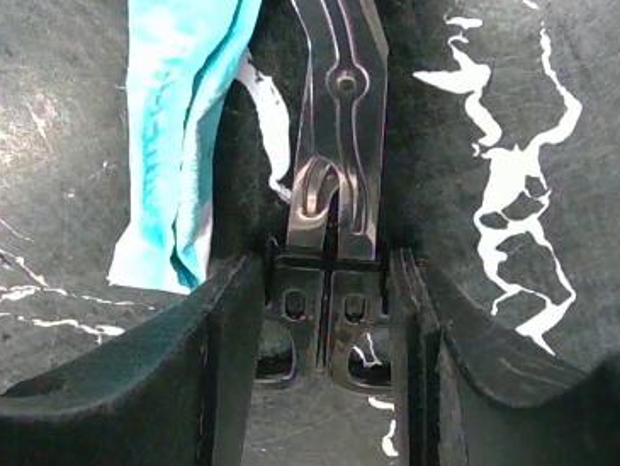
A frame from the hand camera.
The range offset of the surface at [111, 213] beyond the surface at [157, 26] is 3.2 cm.
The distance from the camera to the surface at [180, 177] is 13.0 cm.
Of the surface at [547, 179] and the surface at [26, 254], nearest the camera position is the surface at [547, 179].
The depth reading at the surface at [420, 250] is 14.9 cm.
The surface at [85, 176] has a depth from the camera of 14.0 cm.
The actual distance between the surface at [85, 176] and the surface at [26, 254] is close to 2.9 cm.
